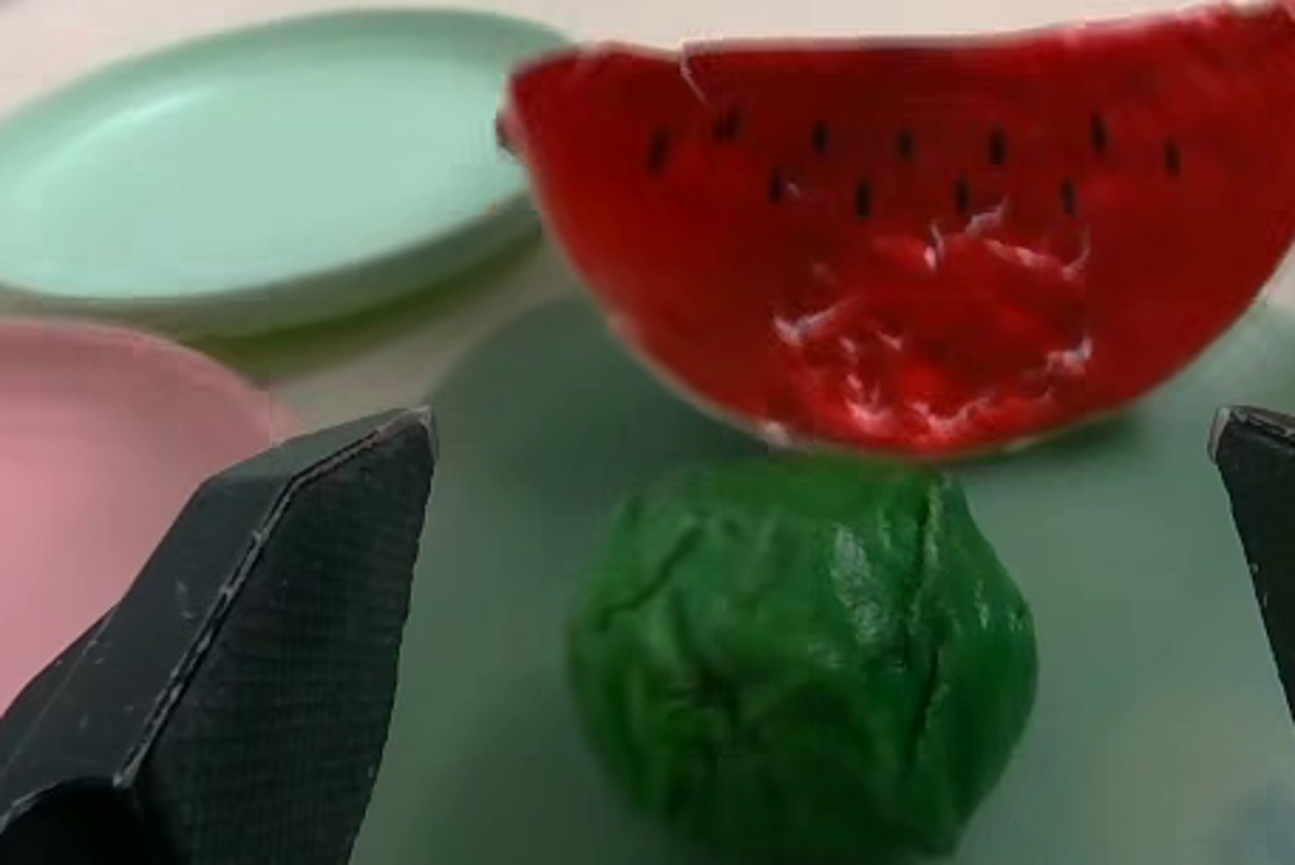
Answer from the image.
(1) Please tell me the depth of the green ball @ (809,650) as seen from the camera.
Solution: About 128 millimeters.
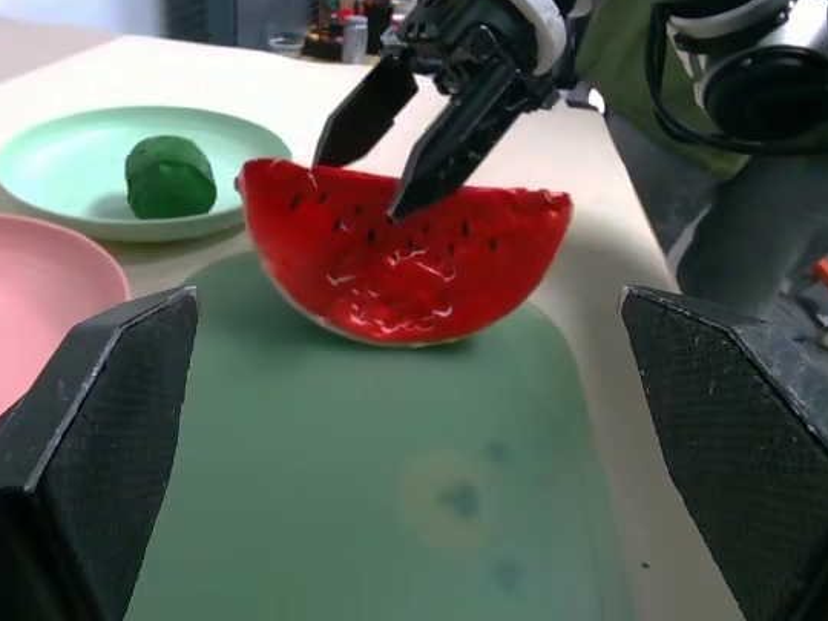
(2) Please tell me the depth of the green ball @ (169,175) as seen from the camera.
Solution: About 353 millimeters.
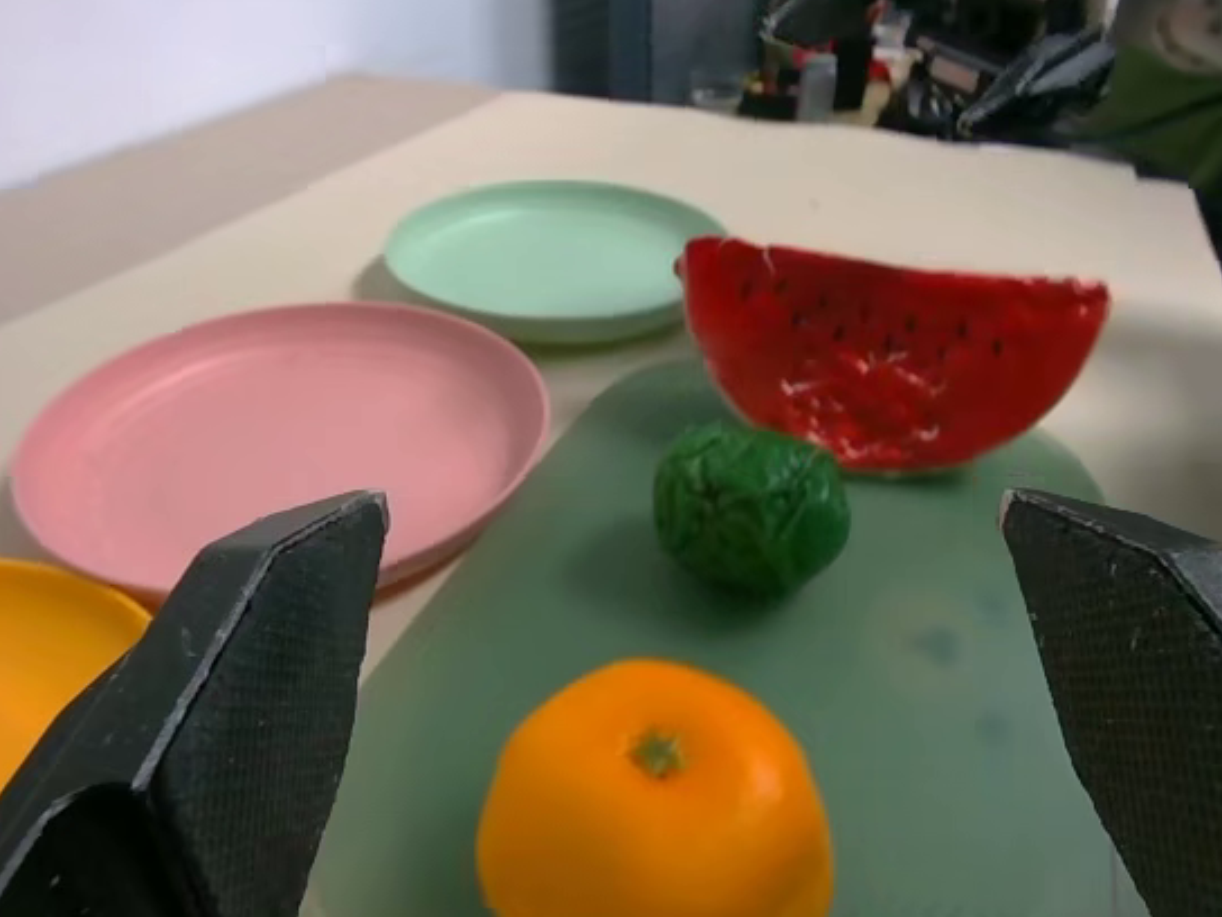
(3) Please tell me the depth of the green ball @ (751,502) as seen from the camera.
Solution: About 257 millimeters.
